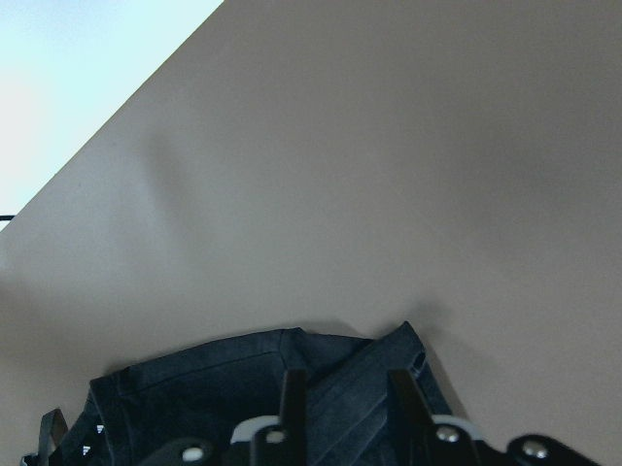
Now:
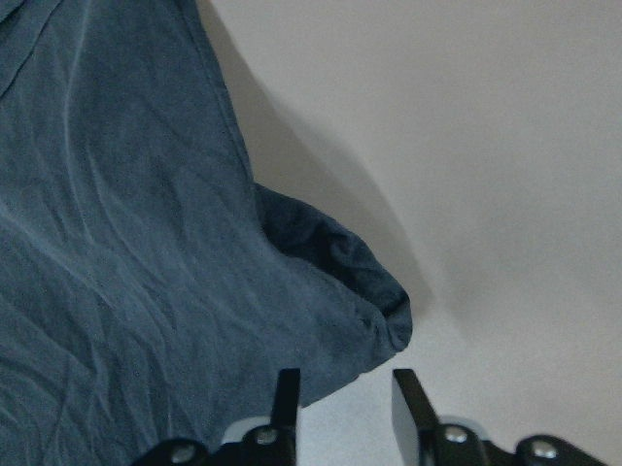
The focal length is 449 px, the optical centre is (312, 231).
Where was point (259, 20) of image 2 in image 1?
out of view
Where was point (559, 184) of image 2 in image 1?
out of view
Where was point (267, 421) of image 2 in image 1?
on the gripper
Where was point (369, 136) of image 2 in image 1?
out of view
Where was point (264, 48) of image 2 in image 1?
out of view
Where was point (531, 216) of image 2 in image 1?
out of view
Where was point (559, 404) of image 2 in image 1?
out of view
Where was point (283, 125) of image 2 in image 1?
out of view
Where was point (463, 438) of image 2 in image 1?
on the gripper
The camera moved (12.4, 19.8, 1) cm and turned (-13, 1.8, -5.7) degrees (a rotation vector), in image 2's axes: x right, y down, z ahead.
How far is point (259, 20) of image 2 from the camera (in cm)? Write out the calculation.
In image 1: out of view, so can't triangulate
Depth by eye ~ 22.5 cm
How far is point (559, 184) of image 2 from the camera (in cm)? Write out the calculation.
In image 1: out of view, so can't triangulate
Depth by eye ~ 17.7 cm
